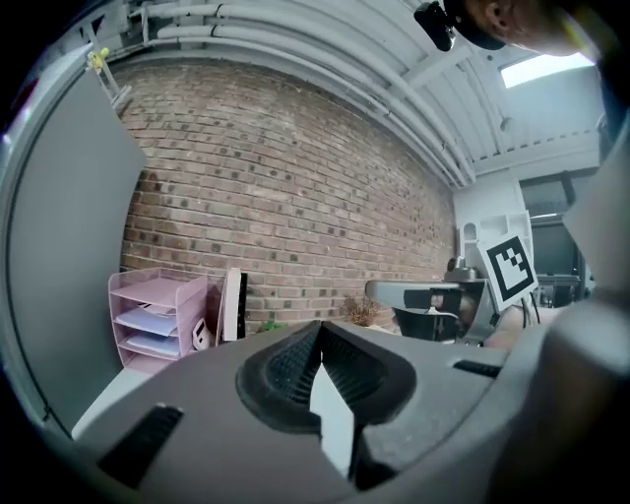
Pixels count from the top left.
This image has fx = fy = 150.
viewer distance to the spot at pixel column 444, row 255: 62 in
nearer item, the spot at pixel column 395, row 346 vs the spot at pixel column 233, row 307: The spot at pixel column 395, row 346
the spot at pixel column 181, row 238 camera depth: 20 in
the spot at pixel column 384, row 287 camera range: 6 in
